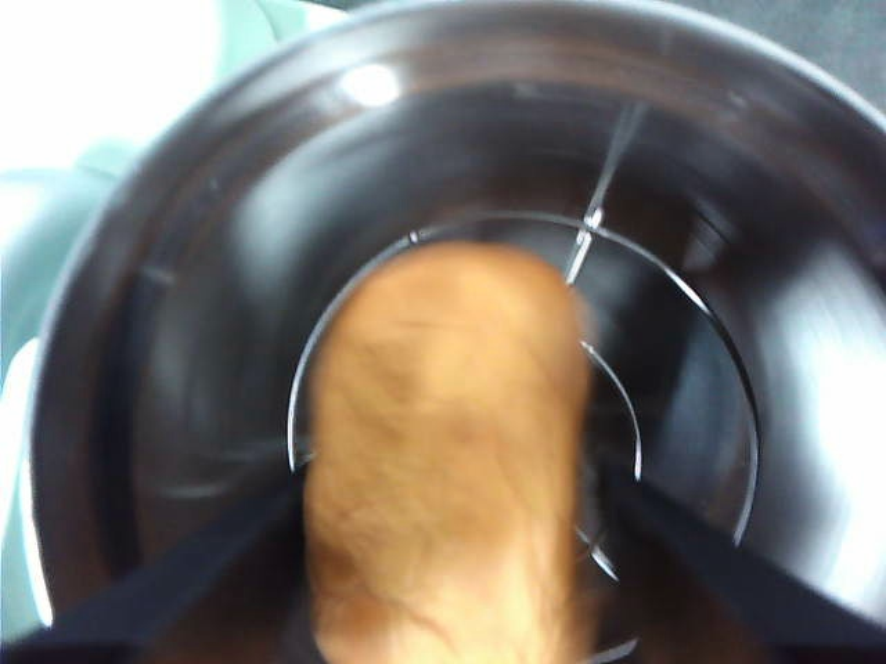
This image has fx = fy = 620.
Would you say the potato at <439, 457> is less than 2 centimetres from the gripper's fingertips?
No

